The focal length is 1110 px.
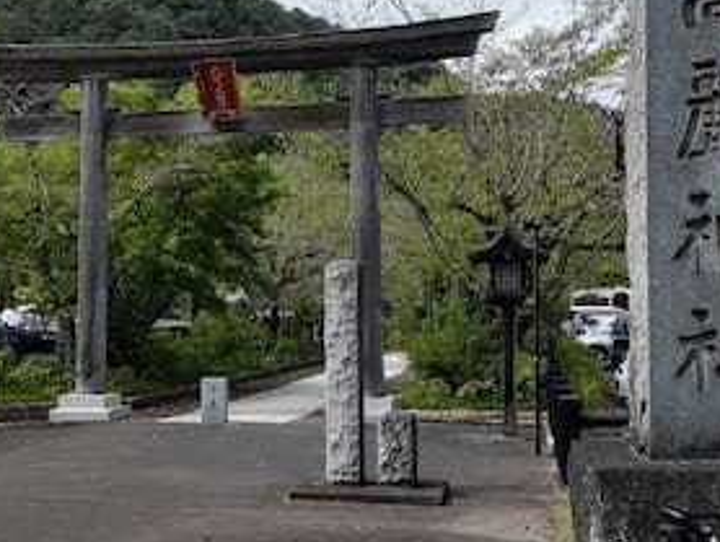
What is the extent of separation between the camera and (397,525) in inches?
366

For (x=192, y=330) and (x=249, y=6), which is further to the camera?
(x=249, y=6)

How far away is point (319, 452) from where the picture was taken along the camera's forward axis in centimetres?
1364

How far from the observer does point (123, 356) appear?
21.1m

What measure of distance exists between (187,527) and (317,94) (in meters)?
18.4

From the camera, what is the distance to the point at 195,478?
37.8 feet

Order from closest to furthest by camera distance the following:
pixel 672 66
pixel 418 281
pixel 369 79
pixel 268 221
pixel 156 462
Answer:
pixel 672 66
pixel 156 462
pixel 369 79
pixel 418 281
pixel 268 221

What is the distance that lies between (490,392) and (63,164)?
828cm

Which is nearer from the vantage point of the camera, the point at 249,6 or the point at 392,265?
the point at 392,265

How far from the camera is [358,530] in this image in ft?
29.6

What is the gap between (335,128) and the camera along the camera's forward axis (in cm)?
1712

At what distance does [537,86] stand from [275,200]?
5.78 m

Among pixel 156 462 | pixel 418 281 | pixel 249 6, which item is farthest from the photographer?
pixel 249 6

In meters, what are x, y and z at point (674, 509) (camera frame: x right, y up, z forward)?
(1.27, -0.97, 4.58)

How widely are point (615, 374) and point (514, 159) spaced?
25.4 feet

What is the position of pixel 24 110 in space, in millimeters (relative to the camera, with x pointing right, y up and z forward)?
(-7116, 3402, 23293)

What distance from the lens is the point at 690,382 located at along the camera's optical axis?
207 inches

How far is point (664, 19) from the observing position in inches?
212

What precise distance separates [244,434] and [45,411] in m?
4.30

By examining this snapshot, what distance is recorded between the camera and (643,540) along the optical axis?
4862 millimetres

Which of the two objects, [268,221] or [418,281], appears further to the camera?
[268,221]

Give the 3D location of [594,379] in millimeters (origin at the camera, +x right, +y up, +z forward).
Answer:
(4073, -1909, 19719)

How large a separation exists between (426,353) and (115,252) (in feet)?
19.3
